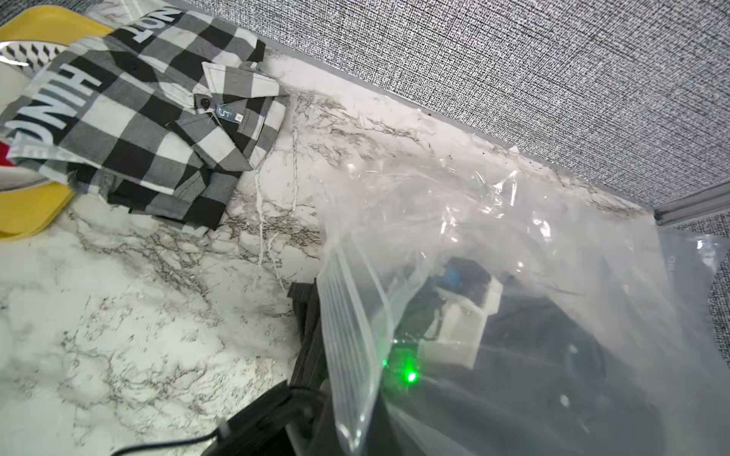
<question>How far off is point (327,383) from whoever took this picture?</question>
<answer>About 75 mm</answer>
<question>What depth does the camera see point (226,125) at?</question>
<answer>About 368 mm</answer>
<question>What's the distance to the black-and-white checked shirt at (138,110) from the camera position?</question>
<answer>About 316 mm</answer>
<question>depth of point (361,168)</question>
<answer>About 423 mm</answer>
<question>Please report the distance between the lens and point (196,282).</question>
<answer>About 311 mm</answer>
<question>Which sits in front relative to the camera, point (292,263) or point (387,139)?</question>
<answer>Point (292,263)</answer>
